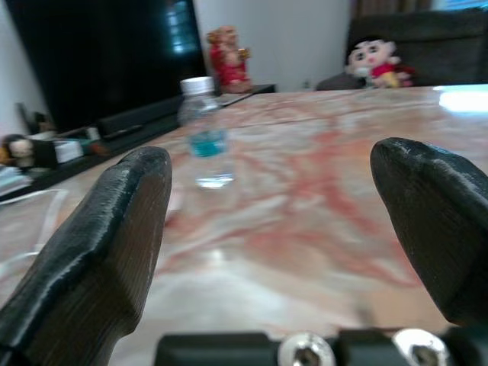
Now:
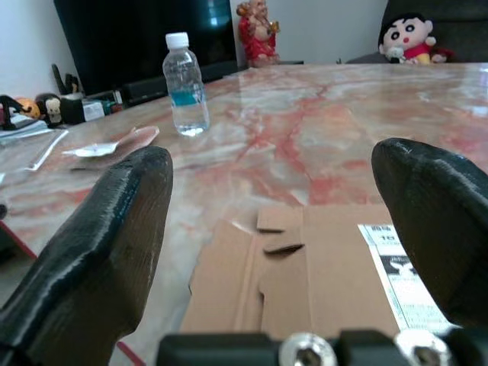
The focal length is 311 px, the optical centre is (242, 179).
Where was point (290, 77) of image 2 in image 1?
[287, 107]
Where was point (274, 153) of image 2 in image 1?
[327, 208]
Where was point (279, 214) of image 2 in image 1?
[391, 303]
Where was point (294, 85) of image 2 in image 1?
[299, 117]
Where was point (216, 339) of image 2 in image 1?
on the gripper
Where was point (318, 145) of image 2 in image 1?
[369, 193]
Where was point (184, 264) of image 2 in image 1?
out of view
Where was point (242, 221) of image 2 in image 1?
[344, 313]
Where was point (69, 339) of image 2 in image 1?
on the gripper
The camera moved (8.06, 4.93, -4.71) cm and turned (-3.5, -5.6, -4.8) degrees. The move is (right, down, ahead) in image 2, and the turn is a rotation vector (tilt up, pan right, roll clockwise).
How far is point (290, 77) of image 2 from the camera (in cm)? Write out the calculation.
Match in image 1: (287, 107)
Lens distortion: small
Corrected for the turn = (287, 107) rotated by (3.5, 5.6, 4.8) degrees = (327, 90)
Disparity in x = 327 - 290 = 37 px
Pixels from centre = 327 - 242 = 85 px
Depth = (focal length · move right - pixels from centre · move ahead) / disparity = (311 · 8.06 - 85 · (-4.71)) / 37 = (2506.66 - (-400.35)) / 37 = 2907.01 / 37 = 78.6 cm
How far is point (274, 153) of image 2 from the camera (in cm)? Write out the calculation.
Match in image 1: (327, 208)
Lens distortion: small
Corrected for the turn = (327, 208) rotated by (3.5, 5.6, 4.8) degrees = (358, 198)
Disparity in x = 358 - 274 = 84 px
Pixels from centre = 358 - 242 = 116 px
Depth = (focal length · move right - pixels from centre · move ahead) / disparity = (311 · 8.06 - 116 · (-4.71)) / 84 = (2506.66 - (-546.36)) / 84 = 3053.02 / 84 = 36.3 cm
